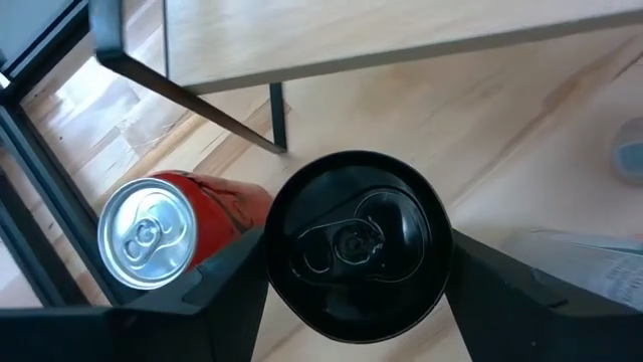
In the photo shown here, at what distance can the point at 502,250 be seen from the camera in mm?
243

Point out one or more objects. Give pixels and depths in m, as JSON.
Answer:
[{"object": "red can", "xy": [161, 226], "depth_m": 0.156}, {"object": "black can", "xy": [354, 244], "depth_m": 0.092}]

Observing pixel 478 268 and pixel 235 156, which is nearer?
pixel 478 268

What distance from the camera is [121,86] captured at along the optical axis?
311 millimetres

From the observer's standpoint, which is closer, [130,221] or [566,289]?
[566,289]

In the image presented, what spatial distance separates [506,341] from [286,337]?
0.224m

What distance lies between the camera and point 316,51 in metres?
0.123

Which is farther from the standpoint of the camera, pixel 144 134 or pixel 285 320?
pixel 144 134

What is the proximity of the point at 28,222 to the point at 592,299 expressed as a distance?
41.2cm

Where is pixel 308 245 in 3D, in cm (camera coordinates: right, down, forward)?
(-0.4, 1.8, 9.3)

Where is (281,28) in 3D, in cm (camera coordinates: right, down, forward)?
(-1.7, -6.0, 12.6)

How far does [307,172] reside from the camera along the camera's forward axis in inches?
3.73

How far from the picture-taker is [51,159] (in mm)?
309

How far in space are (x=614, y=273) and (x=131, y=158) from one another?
349mm

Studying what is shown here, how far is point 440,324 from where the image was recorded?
0.805 ft

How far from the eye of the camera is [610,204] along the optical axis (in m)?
0.233

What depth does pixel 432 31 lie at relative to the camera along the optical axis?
11.7 centimetres

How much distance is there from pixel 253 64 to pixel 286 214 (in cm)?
6.6
